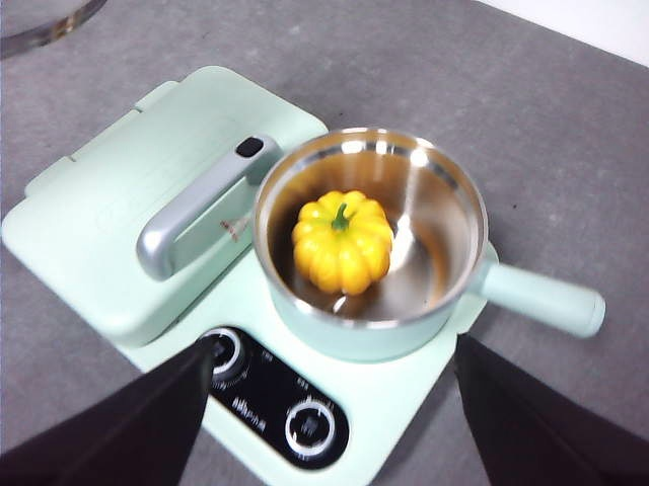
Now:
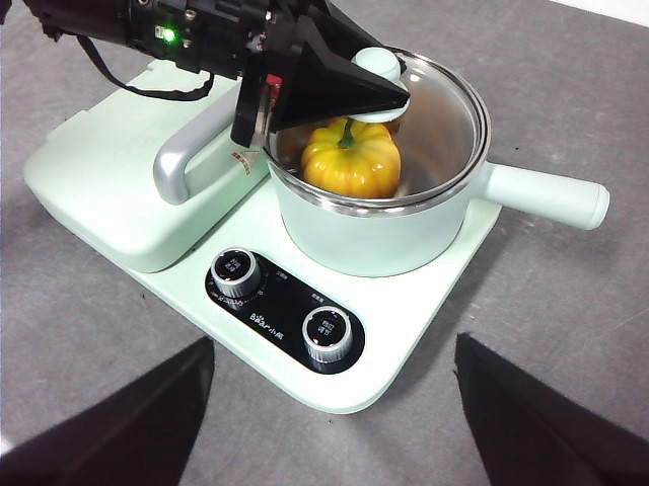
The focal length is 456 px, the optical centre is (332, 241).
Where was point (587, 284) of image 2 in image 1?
[576, 363]
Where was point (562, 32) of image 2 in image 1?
[570, 73]
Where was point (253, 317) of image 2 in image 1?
[235, 403]
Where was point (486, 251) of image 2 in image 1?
[477, 321]
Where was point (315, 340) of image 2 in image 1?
[298, 438]
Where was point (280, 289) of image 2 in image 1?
[264, 371]
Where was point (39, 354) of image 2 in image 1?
[19, 415]
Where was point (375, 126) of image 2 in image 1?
[370, 204]
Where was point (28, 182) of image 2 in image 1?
[6, 242]
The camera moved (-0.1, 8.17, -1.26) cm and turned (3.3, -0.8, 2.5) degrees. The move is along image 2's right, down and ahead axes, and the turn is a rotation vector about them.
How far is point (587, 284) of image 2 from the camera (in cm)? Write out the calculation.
In image 1: (576, 363)
Lens distortion: small
Without the rotation = (576, 363) rotated by (-3.3, 0.8, -2.5) degrees = (594, 381)
Parallax in y = 381 - 284 = 97 px
Pixels from centre = 381 - 241 = 140 px
Depth = (focal length * move down - pixels from centre * move ahead) / parallax = (456 * 8.17 - 140 * (-1.26)) / 97 = (3725.52 - (-176.4)) / 97 = 3901.92 / 97 = 40.2 cm
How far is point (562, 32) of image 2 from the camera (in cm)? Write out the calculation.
In image 1: (570, 73)
Lens distortion: small
Without the rotation = (570, 73) rotated by (-3.3, 0.8, -2.5) degrees = (566, 91)
Parallax in y = 91 - 32 = 59 px
Pixels from centre = 91 - 241 = -150 px
Depth = (focal length * move down - pixels from centre * move ahead) / parallax = (456 * 8.17 - (-150) * (-1.26)) / 59 = (3725.52 - 189) / 59 = 3536.52 / 59 = 59.9 cm
